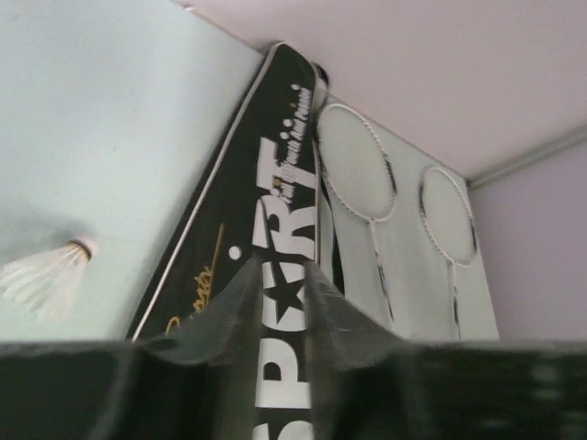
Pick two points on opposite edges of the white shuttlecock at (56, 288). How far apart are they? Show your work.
Physical size ≈ 6.1 cm
Opposite edges: (43, 253), (66, 315)
Apparent size = √((66 - 43)² + (315 - 253)²) = 66 px
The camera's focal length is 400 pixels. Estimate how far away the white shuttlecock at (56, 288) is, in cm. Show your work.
Depth = focal length · physical size / apparent size = 400 · 6.1 / 66 = 37.0 cm
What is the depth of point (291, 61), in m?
0.668
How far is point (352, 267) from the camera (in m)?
0.615
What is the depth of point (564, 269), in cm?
82.0
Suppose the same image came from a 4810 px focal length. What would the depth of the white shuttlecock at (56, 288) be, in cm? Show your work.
Depth = focal length · physical size / apparent size = 4810 · 6.1 / 66 = 444.6 cm
